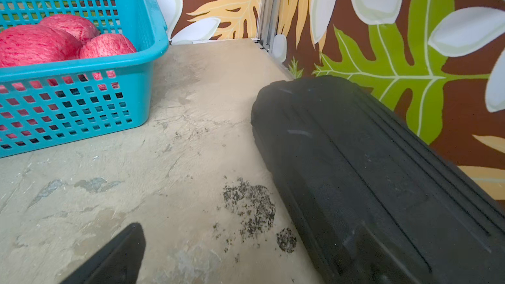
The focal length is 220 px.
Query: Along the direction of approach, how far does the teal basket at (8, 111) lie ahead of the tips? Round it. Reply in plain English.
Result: That'd be 10 centimetres.
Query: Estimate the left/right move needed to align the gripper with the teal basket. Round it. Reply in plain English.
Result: 21 centimetres left, roughly.
